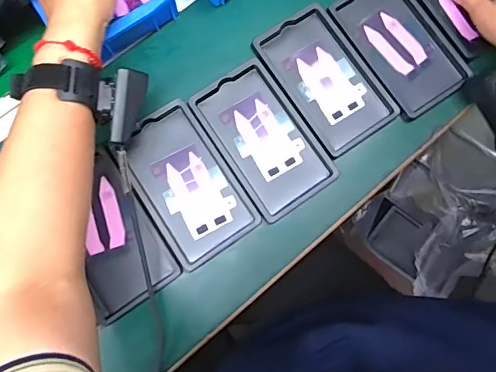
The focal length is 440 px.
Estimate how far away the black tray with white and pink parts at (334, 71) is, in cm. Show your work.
Endpoints: (282, 21), (367, 136)
True size ≈ 16.0 cm
Apparent size = √((367 − 282)² + (136 − 21)²) = 143 px
Depth = focal length × true size / apparent size = 440 × 16.0 / 143 = 49.2 cm
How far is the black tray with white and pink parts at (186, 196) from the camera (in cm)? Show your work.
Endpoints: (143, 120), (227, 246)
True size ≈ 15.9 cm
Apparent size = √((227 − 143)² + (246 − 120)²) = 151 px
Depth = focal length × true size / apparent size = 440 × 15.9 / 151 = 46.3 cm
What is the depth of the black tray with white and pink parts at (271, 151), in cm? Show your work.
Endpoints: (221, 77), (305, 200)
True size ≈ 16.1 cm
Apparent size = √((305 − 221)² + (200 − 77)²) = 149 px
Depth = focal length × true size / apparent size = 440 × 16.1 / 149 = 47.5 cm
